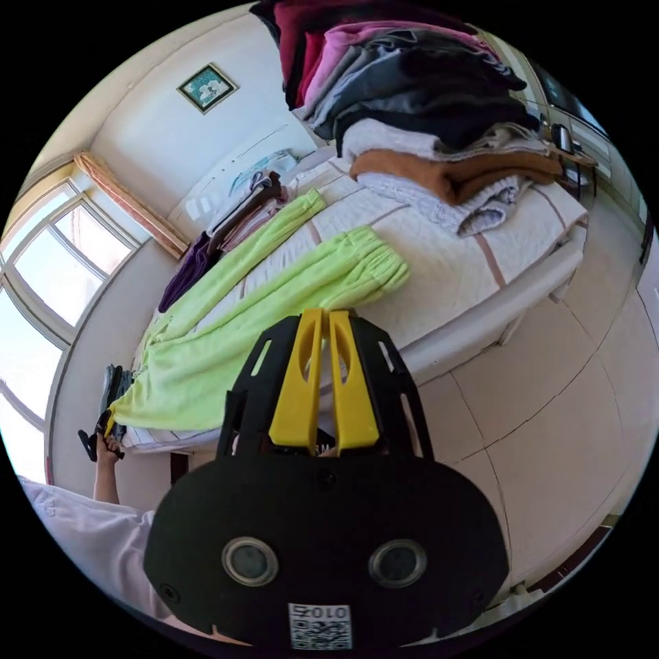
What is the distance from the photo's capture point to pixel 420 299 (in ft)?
0.68

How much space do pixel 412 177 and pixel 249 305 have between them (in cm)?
31.9

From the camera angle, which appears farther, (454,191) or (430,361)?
(430,361)

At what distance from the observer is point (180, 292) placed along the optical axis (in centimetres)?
65.4

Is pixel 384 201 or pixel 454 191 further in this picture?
pixel 384 201

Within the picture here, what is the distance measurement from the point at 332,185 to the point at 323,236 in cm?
31.4

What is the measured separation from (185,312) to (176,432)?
0.39 meters

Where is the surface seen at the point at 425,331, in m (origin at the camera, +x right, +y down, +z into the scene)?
(0.118, -0.005, 0.218)

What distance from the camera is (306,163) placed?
1018 millimetres

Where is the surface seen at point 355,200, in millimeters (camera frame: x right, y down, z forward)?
(57, -291, 351)

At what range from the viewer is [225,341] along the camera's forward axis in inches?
11.33

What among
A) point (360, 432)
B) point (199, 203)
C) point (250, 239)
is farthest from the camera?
point (199, 203)

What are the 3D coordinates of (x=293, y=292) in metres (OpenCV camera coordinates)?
(-0.050, -0.061, 0.260)

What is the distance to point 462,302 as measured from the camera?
0.646 feet

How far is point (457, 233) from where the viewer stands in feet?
0.61

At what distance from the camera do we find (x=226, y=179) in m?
1.52

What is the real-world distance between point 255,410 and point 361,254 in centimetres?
20.0

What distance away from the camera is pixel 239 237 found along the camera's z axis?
0.58 metres

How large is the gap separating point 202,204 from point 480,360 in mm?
2836

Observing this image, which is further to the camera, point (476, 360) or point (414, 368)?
point (476, 360)

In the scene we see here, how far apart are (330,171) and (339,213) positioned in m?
0.47

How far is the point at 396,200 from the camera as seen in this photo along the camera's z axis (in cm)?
27.3

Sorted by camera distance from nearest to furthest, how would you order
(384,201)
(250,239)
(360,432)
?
(360,432) < (384,201) < (250,239)
